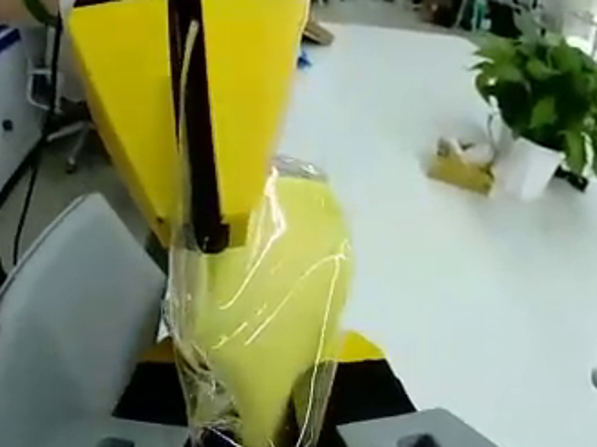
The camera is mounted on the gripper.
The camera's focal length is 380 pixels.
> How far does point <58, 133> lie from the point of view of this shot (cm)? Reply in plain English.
The z-distance from the camera to point <58, 133> is 186.9 centimeters.
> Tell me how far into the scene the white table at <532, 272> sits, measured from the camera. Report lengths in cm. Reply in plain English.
The white table at <532, 272> sits 56.1 centimeters from the camera.
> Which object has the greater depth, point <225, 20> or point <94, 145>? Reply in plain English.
Depth comparison of point <225, 20> and point <94, 145>: the farther is point <94, 145>.
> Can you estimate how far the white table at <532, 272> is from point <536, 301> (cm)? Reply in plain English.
Straight-line distance, point <536, 301> to the white table at <532, 272>: 6.4 centimeters.
